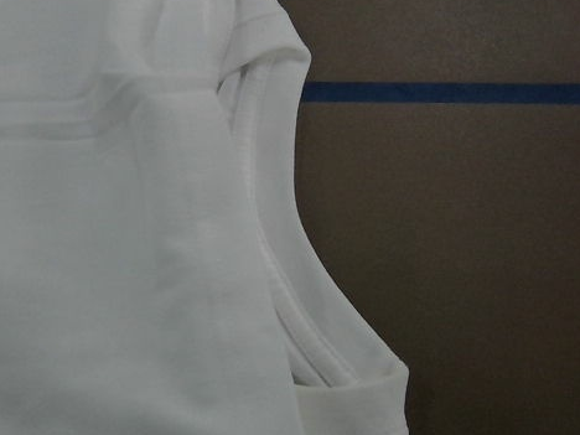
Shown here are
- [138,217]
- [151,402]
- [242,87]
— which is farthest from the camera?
[242,87]

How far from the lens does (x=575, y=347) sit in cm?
22.8

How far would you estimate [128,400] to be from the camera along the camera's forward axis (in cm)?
21.3

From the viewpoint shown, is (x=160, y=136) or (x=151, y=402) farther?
(x=160, y=136)

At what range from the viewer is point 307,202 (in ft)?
0.808

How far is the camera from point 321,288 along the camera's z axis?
0.236 metres

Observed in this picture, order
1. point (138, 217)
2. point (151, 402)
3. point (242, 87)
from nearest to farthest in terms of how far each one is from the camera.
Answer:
point (151, 402), point (138, 217), point (242, 87)

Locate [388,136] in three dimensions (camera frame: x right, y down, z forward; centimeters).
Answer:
(4.3, -3.5, 25.4)

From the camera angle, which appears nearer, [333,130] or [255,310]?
[255,310]

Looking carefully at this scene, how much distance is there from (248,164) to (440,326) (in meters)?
0.106

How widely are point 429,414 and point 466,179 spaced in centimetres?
9.9

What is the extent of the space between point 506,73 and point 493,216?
0.068m

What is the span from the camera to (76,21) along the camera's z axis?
27.8cm

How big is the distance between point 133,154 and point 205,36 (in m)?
0.067

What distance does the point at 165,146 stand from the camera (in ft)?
0.798

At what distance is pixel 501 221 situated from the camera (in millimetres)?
243

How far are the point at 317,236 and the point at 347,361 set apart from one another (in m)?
0.053

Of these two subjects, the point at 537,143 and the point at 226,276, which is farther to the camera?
the point at 537,143

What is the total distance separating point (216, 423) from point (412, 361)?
0.264 ft

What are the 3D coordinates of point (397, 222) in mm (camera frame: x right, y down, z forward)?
(45, 2, 243)

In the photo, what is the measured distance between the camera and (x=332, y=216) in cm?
24.4

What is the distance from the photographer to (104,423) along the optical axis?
21.3cm

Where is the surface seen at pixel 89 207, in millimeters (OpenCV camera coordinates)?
(-87, -4, 246)
